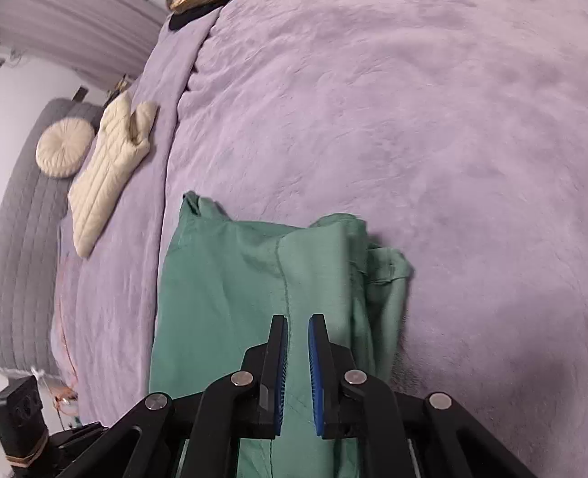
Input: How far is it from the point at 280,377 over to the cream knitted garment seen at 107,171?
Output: Approx. 57.4 centimetres.
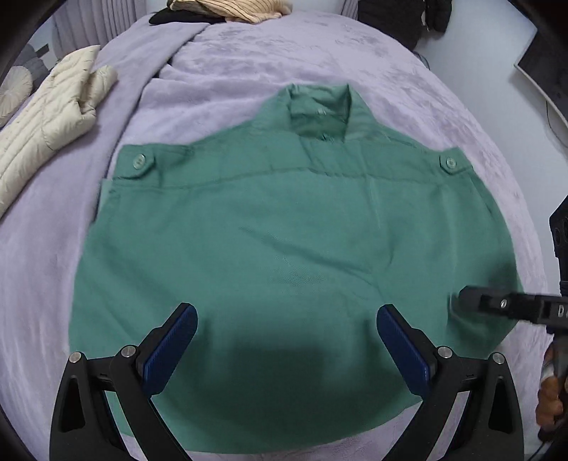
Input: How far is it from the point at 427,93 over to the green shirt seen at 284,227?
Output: Approx. 48.7 centimetres.
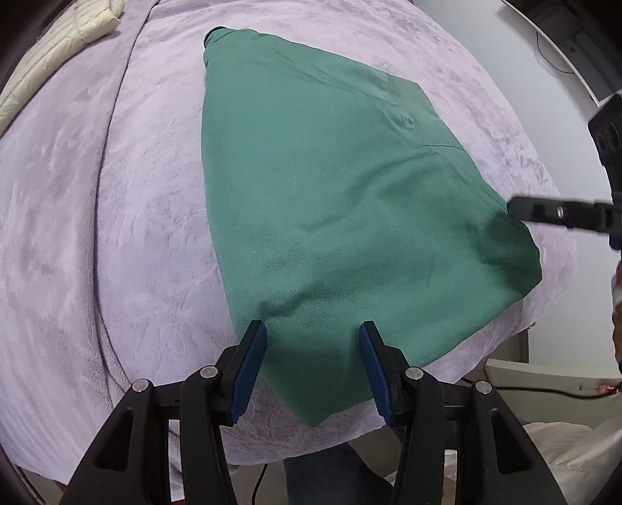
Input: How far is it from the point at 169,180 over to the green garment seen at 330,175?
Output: Approx. 13.2 centimetres.
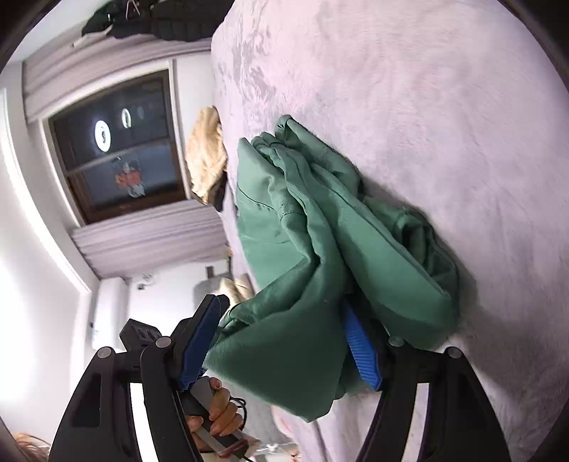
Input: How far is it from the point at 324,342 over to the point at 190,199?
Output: Approx. 221.9 centimetres.
